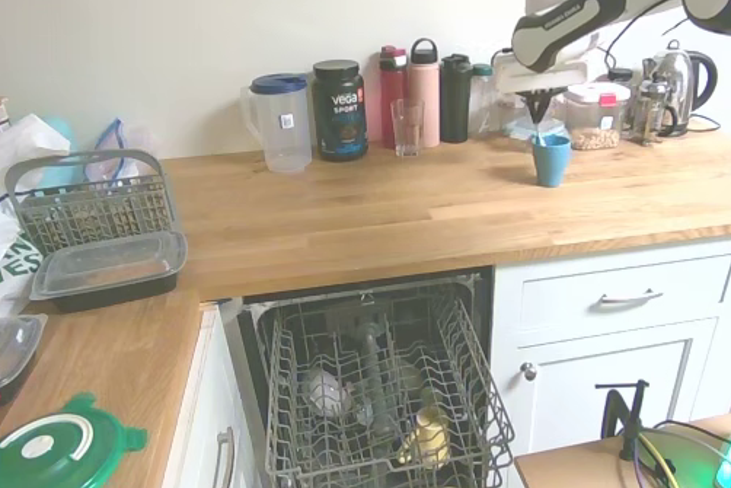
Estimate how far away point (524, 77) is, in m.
1.17
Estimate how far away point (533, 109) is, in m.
1.24
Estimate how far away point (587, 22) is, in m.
0.86
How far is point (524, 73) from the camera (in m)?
1.17
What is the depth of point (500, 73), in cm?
115.7
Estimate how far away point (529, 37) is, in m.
0.96
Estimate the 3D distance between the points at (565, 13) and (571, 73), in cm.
30.0
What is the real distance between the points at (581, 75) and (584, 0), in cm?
34.1
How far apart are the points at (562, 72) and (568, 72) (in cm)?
1.2
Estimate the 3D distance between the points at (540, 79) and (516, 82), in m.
0.05
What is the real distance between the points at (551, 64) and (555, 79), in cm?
20.7
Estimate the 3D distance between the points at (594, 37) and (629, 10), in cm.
17.3
